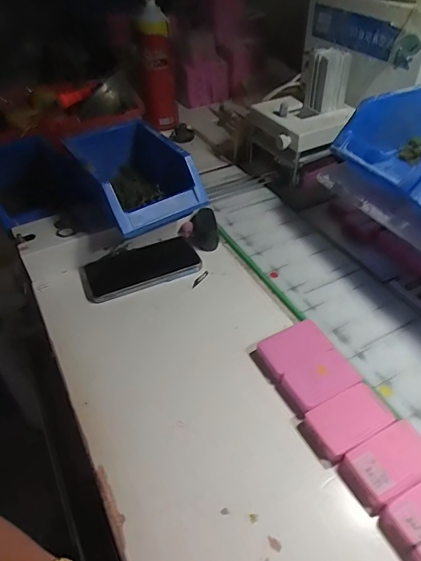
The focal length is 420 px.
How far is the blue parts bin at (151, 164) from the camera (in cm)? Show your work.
Opposite edges: (112, 126), (159, 227)
Actual size ≈ 15.0 cm
Size in the image = √((159 − 112)² + (227 − 126)²) = 111 px
Depth = focal length × actual size ÷ size in the image = 420 × 15.0 ÷ 111 = 56.8 cm
